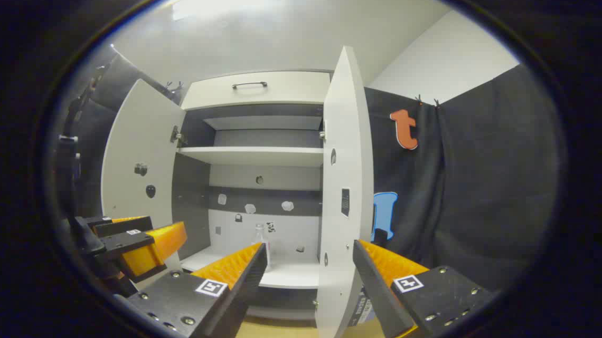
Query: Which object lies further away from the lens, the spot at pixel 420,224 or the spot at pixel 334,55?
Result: The spot at pixel 334,55
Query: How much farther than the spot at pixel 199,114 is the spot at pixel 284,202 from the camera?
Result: 20.9 cm
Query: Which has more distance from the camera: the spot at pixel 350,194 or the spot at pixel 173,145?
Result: The spot at pixel 173,145
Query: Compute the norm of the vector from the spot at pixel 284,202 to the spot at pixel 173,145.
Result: 51.0 cm
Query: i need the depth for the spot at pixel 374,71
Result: 190.5 cm
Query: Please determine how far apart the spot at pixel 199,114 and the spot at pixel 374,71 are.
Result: 243.7 cm
